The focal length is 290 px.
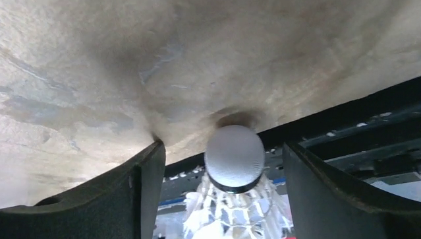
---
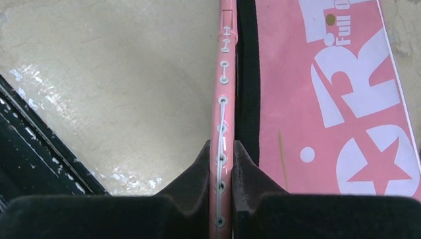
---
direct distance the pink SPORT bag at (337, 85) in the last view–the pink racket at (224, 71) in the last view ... 0.210 m
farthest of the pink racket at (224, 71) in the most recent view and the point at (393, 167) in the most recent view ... the point at (393, 167) in the most recent view
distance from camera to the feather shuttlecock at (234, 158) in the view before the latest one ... 0.117 m
